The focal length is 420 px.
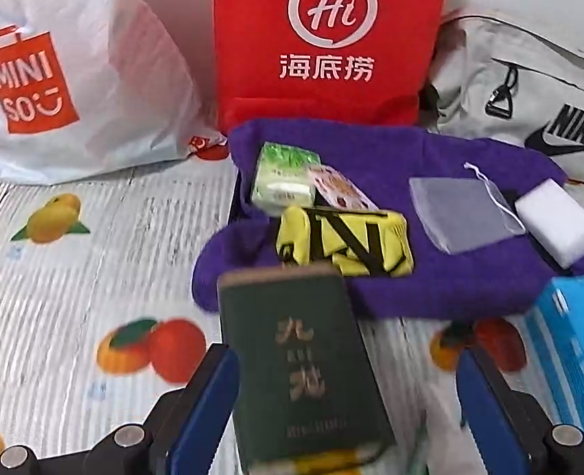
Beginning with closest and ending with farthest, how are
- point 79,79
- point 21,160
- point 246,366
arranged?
point 246,366 < point 79,79 < point 21,160

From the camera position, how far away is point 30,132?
327mm

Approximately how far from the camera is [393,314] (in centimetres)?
30.2

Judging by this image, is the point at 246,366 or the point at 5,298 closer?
the point at 246,366

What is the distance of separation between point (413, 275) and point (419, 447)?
141mm

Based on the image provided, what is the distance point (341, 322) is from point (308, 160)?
0.669 feet

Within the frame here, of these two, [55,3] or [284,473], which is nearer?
[284,473]

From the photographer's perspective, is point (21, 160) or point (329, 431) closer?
point (329, 431)

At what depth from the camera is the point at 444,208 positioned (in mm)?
377

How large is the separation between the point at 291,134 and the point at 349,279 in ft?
0.63

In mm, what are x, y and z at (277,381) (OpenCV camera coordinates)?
(-9, 74, 211)

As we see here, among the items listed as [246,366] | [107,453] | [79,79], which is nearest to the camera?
[107,453]

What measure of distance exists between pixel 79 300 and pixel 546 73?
1.712ft

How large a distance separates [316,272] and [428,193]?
18.1cm

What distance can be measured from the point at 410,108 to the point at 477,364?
40.3cm

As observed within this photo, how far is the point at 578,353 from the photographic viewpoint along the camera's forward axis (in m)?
0.23

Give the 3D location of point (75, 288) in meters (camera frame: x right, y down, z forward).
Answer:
(-0.181, 0.041, 0.315)

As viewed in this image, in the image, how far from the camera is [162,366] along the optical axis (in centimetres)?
27.6

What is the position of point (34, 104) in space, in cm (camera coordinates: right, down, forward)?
(-22.8, -11.4, 30.6)

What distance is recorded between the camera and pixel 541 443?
66 millimetres

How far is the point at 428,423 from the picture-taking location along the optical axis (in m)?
0.23

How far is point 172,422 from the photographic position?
3.26 inches

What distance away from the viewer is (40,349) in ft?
0.90
